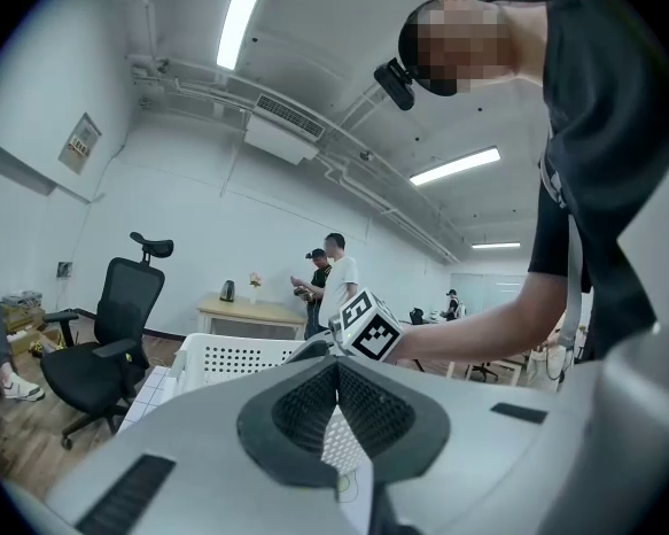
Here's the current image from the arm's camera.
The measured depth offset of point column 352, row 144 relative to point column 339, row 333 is two hundred twenty-one centimetres.
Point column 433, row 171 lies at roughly one hundred eighty-nine centimetres from the camera.
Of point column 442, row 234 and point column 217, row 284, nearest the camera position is point column 217, row 284.
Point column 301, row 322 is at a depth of one hundred sixty-six centimetres.
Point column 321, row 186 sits two hundred ninety centimetres from the camera.
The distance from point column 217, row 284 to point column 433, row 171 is three hundred nineteen centimetres.
